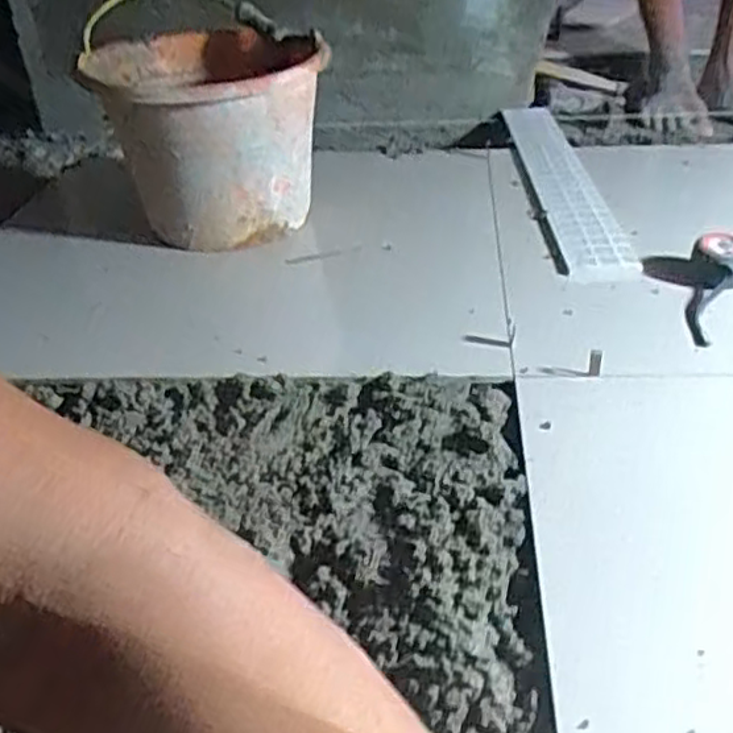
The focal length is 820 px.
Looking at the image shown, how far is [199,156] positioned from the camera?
2.744ft

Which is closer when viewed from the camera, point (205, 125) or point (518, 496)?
point (518, 496)

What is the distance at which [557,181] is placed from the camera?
1.07m

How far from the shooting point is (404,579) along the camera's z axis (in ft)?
1.57

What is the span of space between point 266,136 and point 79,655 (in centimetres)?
70.1

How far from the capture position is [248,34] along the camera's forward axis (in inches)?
36.32

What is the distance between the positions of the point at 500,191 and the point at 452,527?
617 mm

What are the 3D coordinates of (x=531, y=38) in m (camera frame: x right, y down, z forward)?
(0.270, -0.535, 1.327)

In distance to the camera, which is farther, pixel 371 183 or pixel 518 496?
pixel 371 183

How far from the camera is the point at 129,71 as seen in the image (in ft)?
3.05

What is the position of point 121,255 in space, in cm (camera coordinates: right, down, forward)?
(-42.9, -19.6, 147.0)

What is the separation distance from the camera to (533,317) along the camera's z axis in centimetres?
91.1

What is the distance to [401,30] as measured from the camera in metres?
1.22

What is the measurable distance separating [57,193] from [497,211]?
0.78 m

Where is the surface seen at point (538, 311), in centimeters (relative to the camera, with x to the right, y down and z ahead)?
(18.9, -6.0, 89.7)

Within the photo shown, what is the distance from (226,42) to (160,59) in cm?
9.6

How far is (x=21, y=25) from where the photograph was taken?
129.1 centimetres

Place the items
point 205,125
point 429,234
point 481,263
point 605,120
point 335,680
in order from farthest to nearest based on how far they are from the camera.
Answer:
point 605,120, point 429,234, point 481,263, point 205,125, point 335,680

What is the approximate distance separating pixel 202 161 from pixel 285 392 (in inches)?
11.92

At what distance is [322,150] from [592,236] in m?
0.58

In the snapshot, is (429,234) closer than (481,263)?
No

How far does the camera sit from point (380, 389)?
2.180 ft

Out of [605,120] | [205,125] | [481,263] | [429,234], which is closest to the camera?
[205,125]
